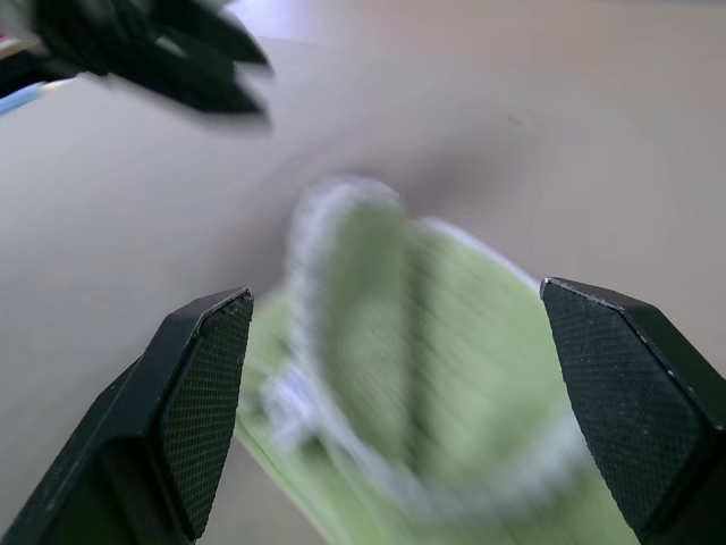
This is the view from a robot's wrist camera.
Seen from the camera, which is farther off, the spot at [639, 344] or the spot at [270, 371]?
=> The spot at [270, 371]
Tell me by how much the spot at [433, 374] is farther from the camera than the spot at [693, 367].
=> 116 millimetres
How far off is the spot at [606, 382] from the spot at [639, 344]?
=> 12 millimetres
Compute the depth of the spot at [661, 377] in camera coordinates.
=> 64 millimetres
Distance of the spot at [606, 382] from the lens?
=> 77 millimetres
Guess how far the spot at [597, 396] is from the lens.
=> 80 millimetres
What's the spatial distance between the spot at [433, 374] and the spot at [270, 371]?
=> 69 millimetres
